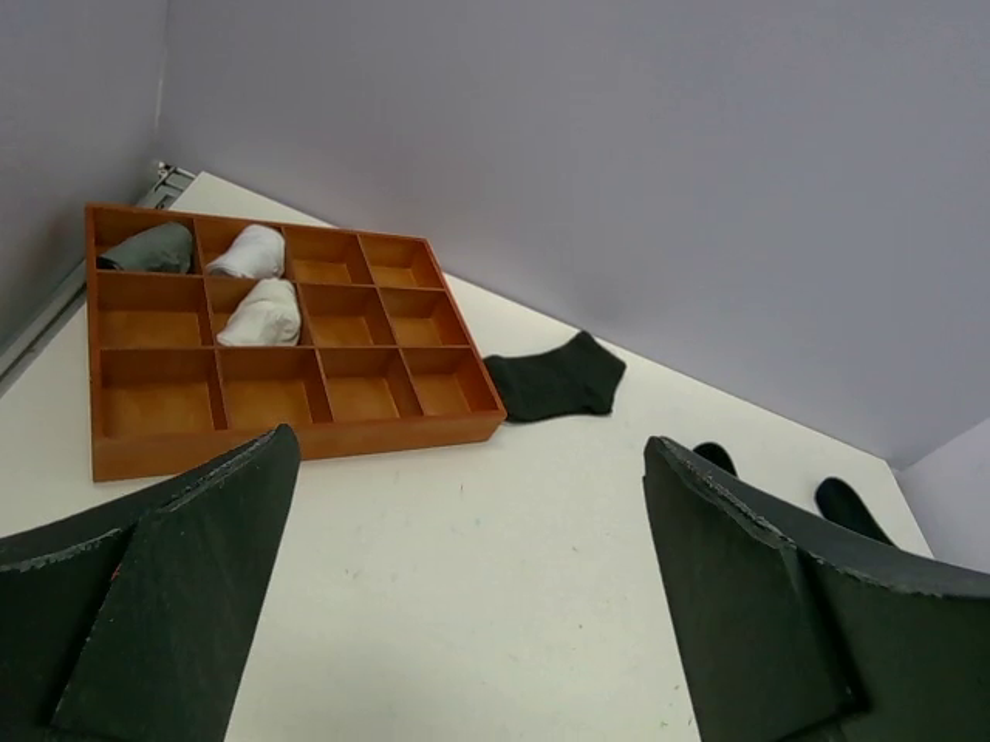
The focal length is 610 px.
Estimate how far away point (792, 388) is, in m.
0.889
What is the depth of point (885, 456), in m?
0.981
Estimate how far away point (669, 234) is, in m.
0.728
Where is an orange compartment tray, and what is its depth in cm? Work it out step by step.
Location: (382, 374)
Endpoints: (88, 342), (467, 330)
Apparent size = sqrt((467 - 88)^2 + (342 - 330)^2) = 379 px
Physical size ≈ 34.8 cm
Depth = focal length * physical size / apparent size = 610 * 34.8 / 379 = 56.0 cm
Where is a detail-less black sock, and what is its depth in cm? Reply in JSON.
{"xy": [573, 379], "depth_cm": 74.7}
